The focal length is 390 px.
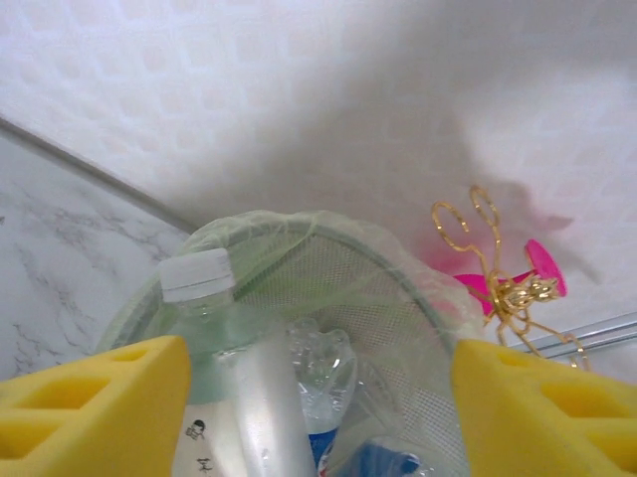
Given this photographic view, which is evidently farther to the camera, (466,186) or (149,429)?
(466,186)

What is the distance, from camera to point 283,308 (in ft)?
1.130

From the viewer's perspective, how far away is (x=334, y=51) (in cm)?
33.8

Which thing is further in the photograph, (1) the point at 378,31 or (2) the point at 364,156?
(2) the point at 364,156

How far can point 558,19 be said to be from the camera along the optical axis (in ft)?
0.974

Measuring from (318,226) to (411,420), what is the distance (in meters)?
0.186

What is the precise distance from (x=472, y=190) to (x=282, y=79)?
24.2 cm

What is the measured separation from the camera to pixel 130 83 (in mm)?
387

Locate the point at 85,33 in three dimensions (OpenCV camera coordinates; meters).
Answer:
(-0.212, -0.186, 0.352)

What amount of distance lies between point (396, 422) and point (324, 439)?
0.143m

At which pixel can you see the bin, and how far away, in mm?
[397,288], 307 mm

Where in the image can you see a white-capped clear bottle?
(204, 328)

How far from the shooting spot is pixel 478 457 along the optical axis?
81 mm

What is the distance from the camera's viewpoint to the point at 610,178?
1.340 feet

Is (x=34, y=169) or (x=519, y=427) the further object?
(x=34, y=169)

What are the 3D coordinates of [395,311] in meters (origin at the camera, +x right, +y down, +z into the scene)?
(0.063, 0.061, 0.315)

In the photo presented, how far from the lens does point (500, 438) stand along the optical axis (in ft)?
0.234

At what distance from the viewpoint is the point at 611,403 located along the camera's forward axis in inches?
2.53

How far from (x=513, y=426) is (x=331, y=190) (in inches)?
16.23
